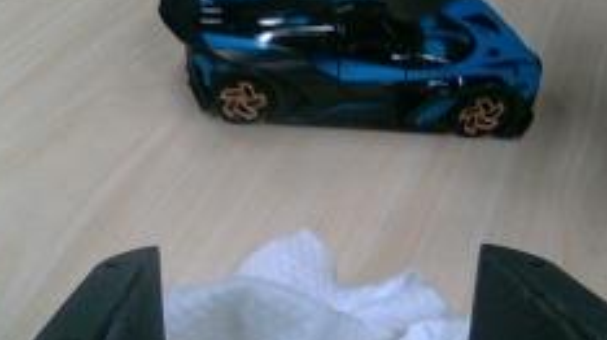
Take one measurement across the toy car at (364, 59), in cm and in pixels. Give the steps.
True span ≈ 13.8 cm
Edge pixels: (167, 24), (534, 91)
Apparent span = √((534 − 167)² + (91 − 24)²) = 373 px
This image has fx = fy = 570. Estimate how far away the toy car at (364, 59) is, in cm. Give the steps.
Distance = focal length × true span / apparent span = 570 × 13.8 / 373 = 21.1 cm
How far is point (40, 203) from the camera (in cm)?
18.4
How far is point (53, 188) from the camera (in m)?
0.19
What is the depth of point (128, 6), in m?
0.25
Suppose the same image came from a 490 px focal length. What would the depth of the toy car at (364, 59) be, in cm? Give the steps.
Distance = focal length × true span / apparent span = 490 × 13.8 / 373 = 18.1 cm
